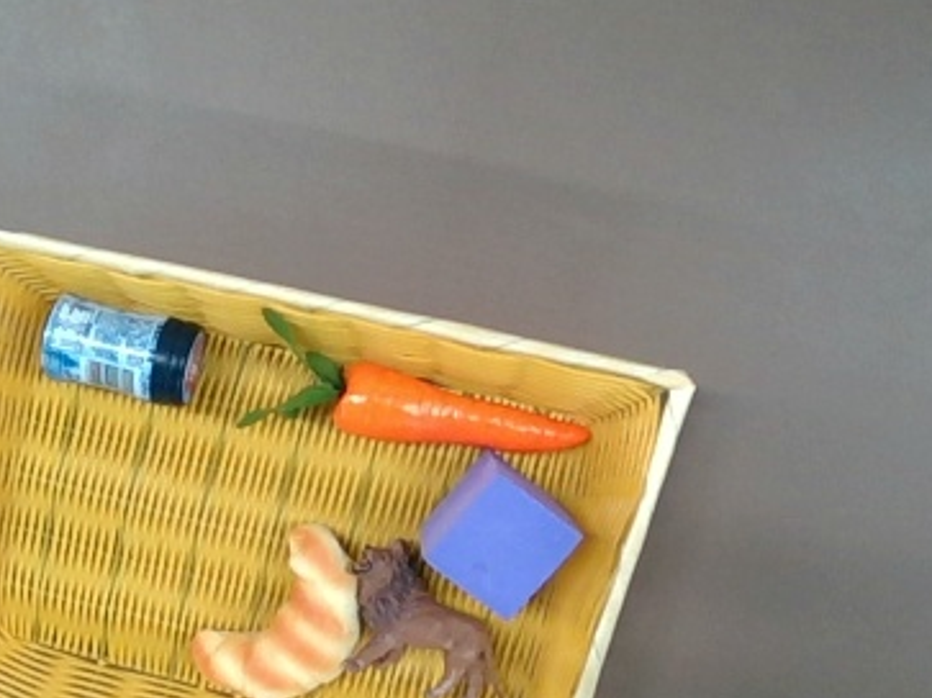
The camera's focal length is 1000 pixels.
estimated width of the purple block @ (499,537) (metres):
0.069
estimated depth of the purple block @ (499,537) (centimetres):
53.5
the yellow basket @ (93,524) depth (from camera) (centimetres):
60.4
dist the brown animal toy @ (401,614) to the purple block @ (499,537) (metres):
0.081
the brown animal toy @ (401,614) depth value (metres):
0.576
